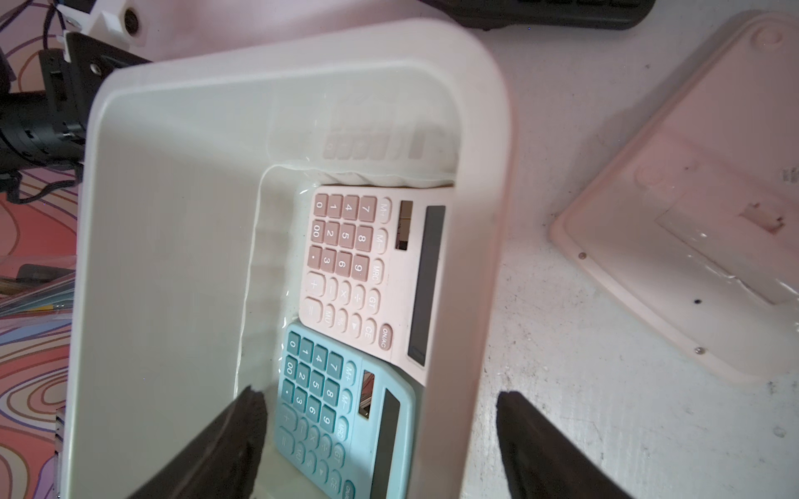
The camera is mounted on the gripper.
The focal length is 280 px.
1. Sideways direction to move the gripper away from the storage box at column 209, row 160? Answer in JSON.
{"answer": "right"}
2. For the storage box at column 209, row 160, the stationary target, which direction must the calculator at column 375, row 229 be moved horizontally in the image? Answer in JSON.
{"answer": "left"}
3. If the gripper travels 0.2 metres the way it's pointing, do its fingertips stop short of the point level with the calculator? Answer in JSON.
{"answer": false}
